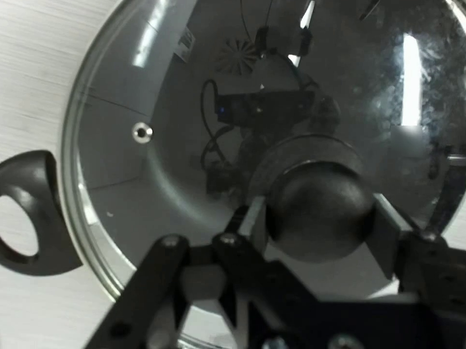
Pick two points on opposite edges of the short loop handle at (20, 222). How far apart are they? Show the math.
True size ~ 7.9 cm
Endpoints: (4, 160), (34, 275)
Size in pixels = sqrt((34 - 4)**2 + (275 - 160)**2) = 119 px
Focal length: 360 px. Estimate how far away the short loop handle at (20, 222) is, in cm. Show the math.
Depth = focal length * true size / size in pixels = 360 * 7.9 / 119 = 23.9 cm
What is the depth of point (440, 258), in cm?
11.3
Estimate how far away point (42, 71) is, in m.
0.306
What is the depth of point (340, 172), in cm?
15.4
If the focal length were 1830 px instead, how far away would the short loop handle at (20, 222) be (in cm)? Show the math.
Depth = focal length * true size / size in pixels = 1830 * 7.9 / 119 = 121.5 cm
